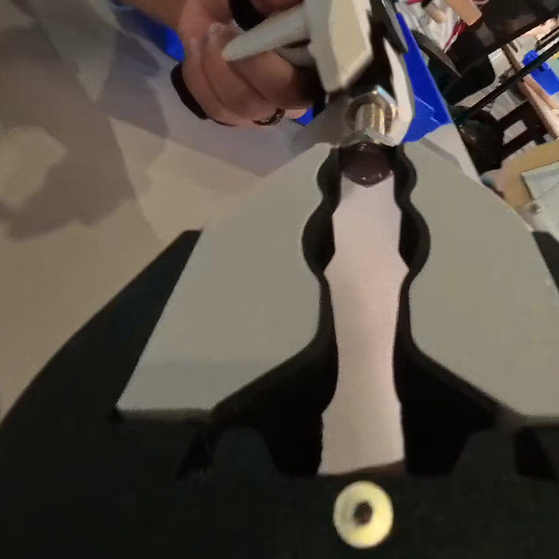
**Question:** Guess how far the spot at (232,390) is from the lens.
**Answer:** I'd estimate 7.2 cm.

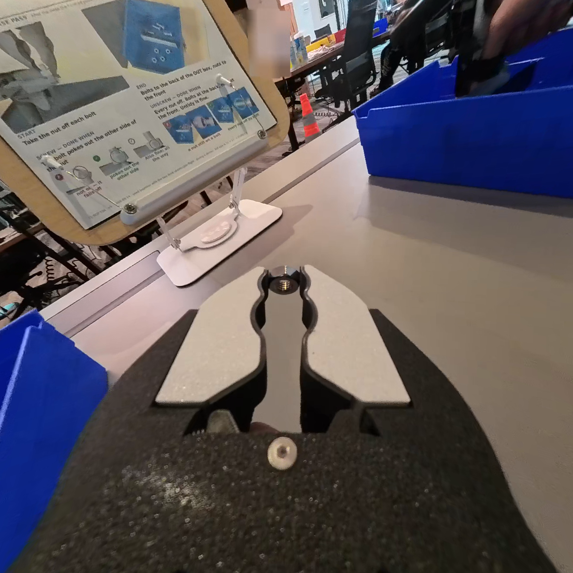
**Question:** Guess how far the spot at (566,13) is from the lens.
**Answer:** I'd estimate 26.7 cm.

